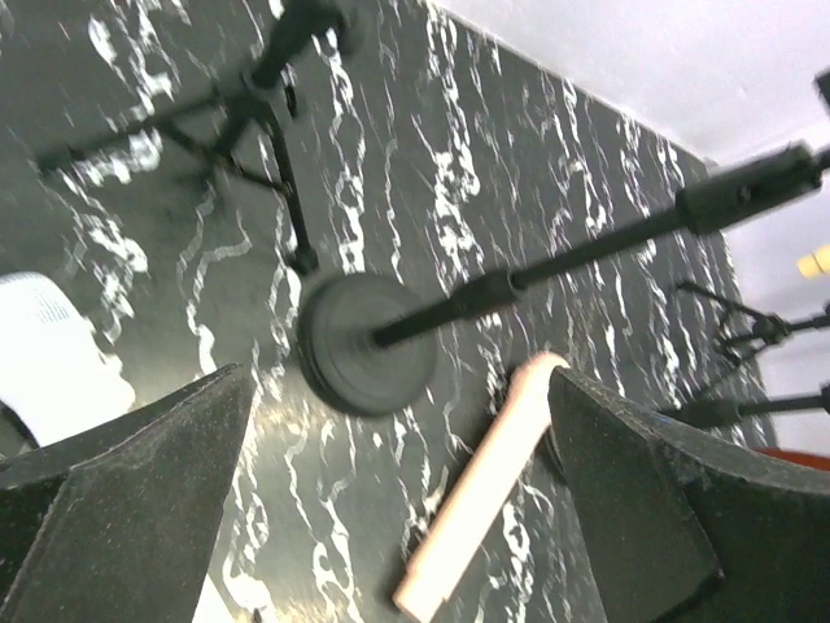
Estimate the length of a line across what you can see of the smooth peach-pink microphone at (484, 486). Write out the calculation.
Actual span ≈ 3.7 cm
Endpoints: (463, 474), (505, 498)
Apparent span = sqrt((505 - 463)^2 + (498 - 474)^2) = 48 px
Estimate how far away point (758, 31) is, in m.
0.61
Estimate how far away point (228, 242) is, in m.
0.33
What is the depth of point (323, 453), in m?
0.33
